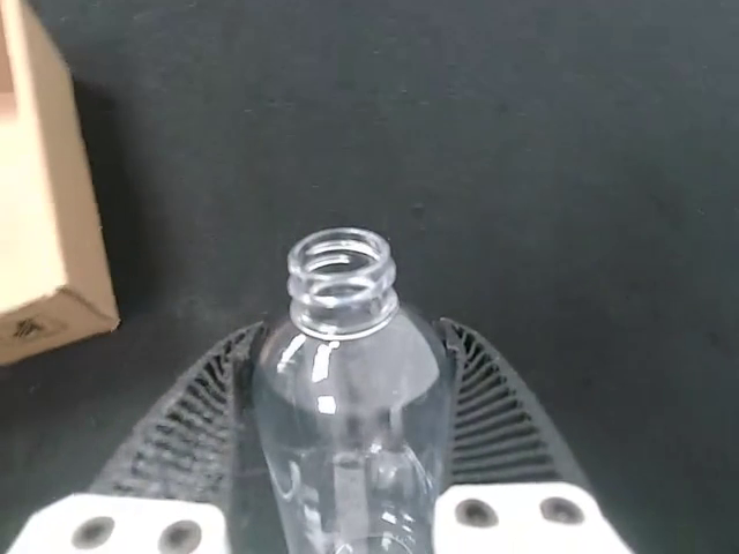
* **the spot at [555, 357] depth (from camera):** 9.4 inches
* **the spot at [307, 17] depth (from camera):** 12.4 inches
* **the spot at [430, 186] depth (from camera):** 10.7 inches
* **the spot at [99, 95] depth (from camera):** 11.6 inches
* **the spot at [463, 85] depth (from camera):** 11.6 inches
